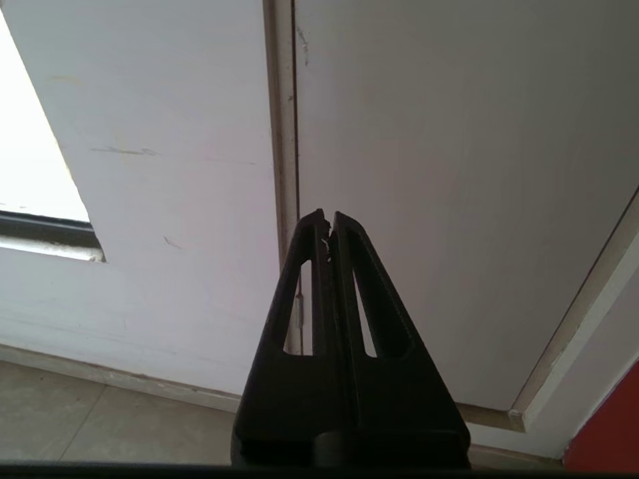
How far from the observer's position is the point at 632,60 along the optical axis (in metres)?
0.53

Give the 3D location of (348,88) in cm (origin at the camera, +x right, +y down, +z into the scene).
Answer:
(4.0, -21.1, 61.3)

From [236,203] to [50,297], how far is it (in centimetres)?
63.7

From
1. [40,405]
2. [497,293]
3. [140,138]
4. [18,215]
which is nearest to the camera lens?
[140,138]

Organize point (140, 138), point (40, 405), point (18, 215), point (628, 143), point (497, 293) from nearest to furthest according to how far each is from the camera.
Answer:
point (628, 143) < point (140, 138) < point (497, 293) < point (18, 215) < point (40, 405)

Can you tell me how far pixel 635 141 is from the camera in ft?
1.95

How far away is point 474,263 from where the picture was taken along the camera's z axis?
2.517 ft

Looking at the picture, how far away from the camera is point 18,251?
94.4 centimetres

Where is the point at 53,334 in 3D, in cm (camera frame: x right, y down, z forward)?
(-73.8, 26.5, 115.7)

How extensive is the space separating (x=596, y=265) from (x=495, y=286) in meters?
0.15

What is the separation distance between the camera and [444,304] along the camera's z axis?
844 millimetres

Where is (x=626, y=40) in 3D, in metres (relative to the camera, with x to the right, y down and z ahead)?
(0.347, -0.226, 0.520)

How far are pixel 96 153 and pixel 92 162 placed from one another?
0.96 inches

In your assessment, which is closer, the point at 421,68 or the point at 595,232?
the point at 421,68

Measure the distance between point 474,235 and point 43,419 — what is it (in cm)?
124.0

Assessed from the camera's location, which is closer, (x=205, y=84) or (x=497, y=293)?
(x=205, y=84)

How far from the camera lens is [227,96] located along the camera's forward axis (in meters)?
0.62

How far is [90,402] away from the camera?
121.5 centimetres

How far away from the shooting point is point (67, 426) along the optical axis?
1.16 m

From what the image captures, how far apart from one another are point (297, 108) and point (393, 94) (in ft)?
0.46

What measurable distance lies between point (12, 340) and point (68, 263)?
0.52 meters

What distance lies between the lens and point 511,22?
0.53 m

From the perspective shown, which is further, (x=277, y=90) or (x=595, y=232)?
(x=595, y=232)
